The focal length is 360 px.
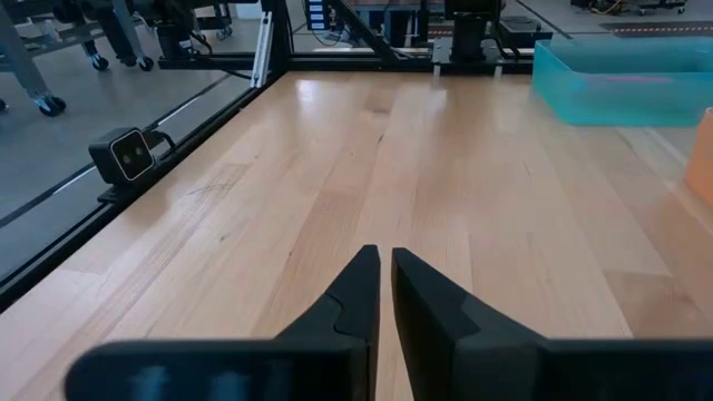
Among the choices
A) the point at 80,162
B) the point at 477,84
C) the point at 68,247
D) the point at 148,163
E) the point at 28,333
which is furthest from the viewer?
the point at 80,162

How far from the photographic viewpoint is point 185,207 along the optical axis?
355 millimetres

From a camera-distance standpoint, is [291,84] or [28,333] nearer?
[28,333]

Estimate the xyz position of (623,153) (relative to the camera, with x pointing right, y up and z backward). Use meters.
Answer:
(0.300, 0.052, -0.402)

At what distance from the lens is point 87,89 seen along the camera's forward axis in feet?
11.406

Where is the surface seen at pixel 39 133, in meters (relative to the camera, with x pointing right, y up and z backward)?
(-2.399, 0.506, -2.719)

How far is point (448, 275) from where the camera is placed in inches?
10.60

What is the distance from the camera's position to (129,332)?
24.0cm

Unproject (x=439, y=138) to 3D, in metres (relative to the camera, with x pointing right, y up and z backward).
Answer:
(0.104, 0.076, -0.451)

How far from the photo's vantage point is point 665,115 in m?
0.441

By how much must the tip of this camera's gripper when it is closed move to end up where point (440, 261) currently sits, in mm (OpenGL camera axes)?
(55, -29, -172)

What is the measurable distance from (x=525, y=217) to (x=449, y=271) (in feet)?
0.325

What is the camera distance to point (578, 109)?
453 mm

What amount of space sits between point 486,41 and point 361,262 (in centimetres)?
71.5

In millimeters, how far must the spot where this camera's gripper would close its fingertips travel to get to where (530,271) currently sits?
203

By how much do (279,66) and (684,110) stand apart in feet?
2.125

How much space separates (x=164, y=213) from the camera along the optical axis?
0.350 metres

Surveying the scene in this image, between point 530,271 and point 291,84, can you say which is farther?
point 291,84

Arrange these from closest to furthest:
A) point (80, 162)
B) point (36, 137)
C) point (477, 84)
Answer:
point (477, 84)
point (80, 162)
point (36, 137)

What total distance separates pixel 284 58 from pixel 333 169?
433 mm

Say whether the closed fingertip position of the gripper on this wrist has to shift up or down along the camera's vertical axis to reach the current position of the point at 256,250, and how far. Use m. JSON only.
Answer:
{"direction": "down", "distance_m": 0.023}

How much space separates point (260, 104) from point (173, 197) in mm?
262

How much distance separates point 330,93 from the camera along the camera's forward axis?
60.4 centimetres

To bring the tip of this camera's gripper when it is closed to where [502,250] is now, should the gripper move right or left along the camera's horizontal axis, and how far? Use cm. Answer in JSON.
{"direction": "right", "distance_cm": 10.7}

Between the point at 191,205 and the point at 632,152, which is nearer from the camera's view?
the point at 191,205

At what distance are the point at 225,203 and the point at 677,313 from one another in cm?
36.8

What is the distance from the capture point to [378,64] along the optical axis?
0.696 metres
